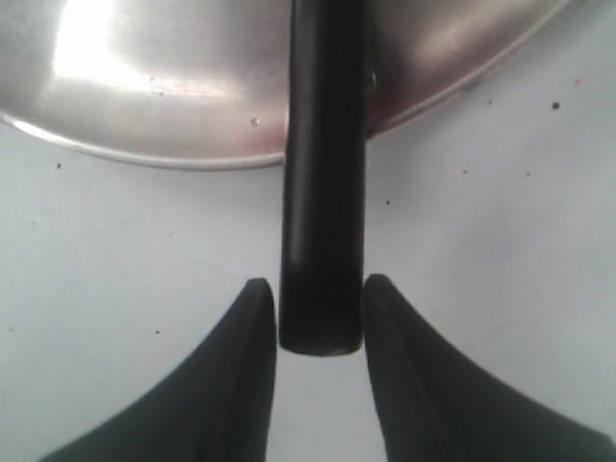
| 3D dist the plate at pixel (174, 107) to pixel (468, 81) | 9 cm |
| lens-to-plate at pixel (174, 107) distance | 15 cm |
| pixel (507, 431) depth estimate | 6 cm |
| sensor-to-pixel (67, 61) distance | 15 cm |
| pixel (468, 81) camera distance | 13 cm |
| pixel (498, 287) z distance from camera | 16 cm |
